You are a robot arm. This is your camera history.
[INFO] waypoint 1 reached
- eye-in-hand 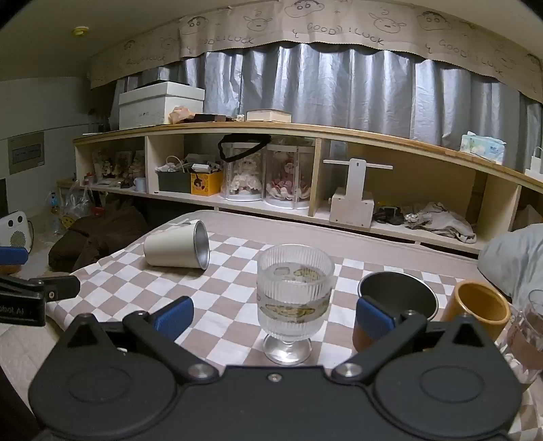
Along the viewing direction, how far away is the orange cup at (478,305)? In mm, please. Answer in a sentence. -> The picture puts the orange cup at (478,305) at a depth of 196 mm.
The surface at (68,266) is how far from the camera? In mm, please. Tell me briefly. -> The depth of the surface at (68,266) is 774 mm.
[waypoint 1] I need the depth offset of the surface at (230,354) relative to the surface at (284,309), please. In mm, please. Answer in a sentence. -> Along the viewing axis, the surface at (230,354) lies beyond the surface at (284,309) by 52 mm.
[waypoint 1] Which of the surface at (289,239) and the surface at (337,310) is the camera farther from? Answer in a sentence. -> Of the surface at (289,239) and the surface at (337,310), the one farther from the camera is the surface at (289,239).
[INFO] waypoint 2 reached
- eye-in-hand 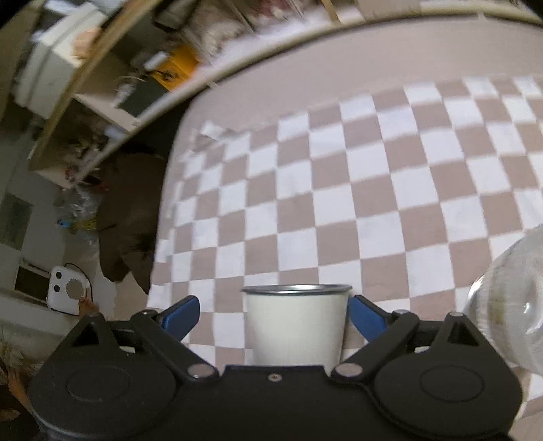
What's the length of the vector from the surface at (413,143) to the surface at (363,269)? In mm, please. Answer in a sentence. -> The distance from the surface at (413,143) to the surface at (363,269) is 133 mm.
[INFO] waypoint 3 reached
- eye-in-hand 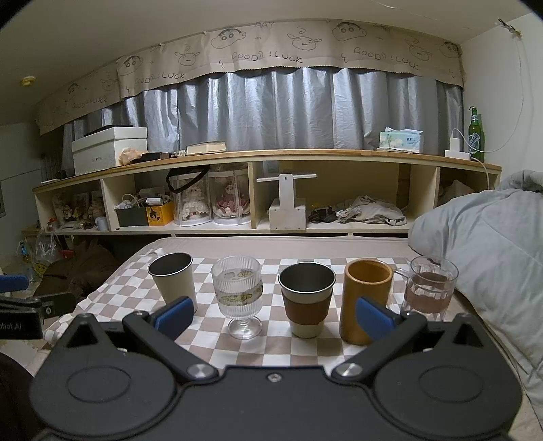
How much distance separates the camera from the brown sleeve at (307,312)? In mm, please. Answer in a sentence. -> The picture puts the brown sleeve at (307,312) at a depth of 343 mm.
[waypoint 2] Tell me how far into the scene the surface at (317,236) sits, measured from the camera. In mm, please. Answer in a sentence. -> Seen from the camera, the surface at (317,236) lies at a depth of 234 mm.
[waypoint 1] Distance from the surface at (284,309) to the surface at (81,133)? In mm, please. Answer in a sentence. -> In the real scene, the surface at (81,133) and the surface at (284,309) are separated by 2625 mm, point to point.
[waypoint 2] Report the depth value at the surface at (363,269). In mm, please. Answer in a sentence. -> In camera coordinates, the surface at (363,269) has a depth of 205 mm.
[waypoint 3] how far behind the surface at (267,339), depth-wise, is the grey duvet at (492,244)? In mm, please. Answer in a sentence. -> Along the optical axis, the grey duvet at (492,244) is offset behind the surface at (267,339) by 57 mm.
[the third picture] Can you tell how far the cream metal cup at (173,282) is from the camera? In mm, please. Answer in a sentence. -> Looking through the camera, the cream metal cup at (173,282) is about 387 mm away.
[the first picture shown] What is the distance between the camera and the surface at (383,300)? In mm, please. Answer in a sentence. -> Seen from the camera, the surface at (383,300) lies at a depth of 246 mm.
